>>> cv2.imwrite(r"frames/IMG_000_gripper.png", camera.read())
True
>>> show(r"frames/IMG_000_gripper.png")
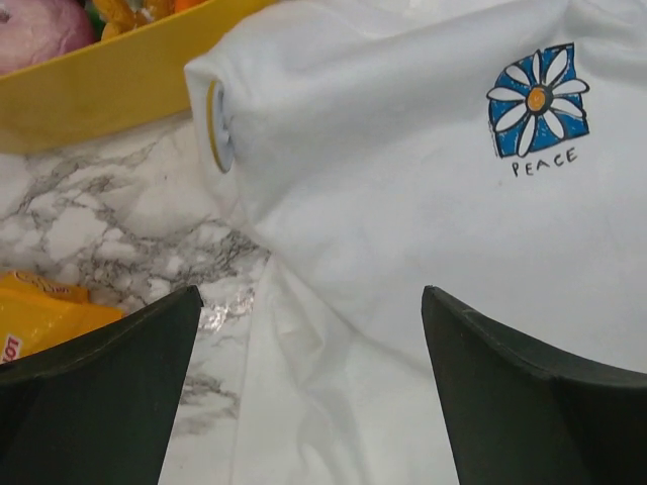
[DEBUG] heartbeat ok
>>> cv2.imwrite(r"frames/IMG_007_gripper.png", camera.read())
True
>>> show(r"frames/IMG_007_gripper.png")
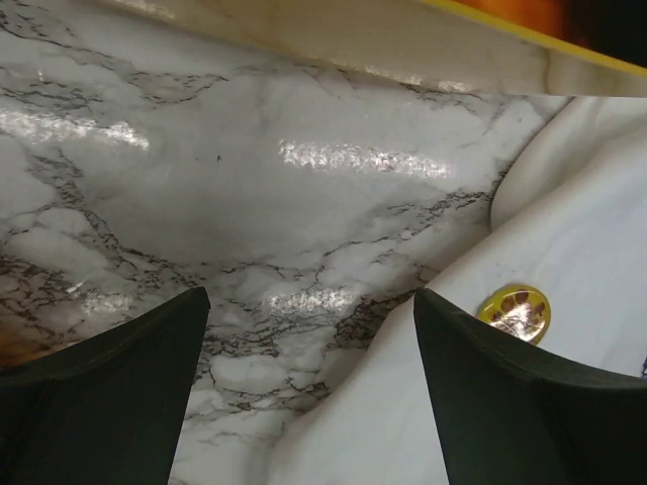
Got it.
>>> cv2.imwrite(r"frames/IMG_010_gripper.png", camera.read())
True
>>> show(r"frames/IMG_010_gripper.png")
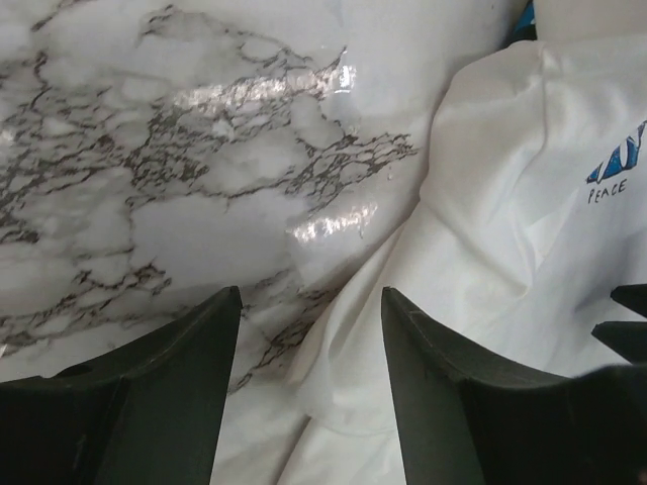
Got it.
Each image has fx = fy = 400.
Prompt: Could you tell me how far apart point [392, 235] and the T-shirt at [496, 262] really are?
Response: 2.1 inches.

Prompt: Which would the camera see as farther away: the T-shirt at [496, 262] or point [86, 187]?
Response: The T-shirt at [496, 262].

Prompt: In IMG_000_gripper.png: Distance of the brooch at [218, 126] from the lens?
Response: 8.0 inches.

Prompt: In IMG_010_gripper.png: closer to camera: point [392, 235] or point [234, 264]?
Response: Point [234, 264].

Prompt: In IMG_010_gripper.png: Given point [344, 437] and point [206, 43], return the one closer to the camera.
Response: Point [206, 43].

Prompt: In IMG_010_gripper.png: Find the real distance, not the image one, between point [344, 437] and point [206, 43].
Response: 7.5 inches.

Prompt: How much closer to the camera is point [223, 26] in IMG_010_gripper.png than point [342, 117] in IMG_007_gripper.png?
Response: 2.1 inches.

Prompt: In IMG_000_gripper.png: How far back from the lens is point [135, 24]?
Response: 10.3 inches.

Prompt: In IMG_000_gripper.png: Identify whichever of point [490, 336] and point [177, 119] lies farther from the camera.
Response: Point [177, 119].

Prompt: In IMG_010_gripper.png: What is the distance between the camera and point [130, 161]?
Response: 5.0 inches.

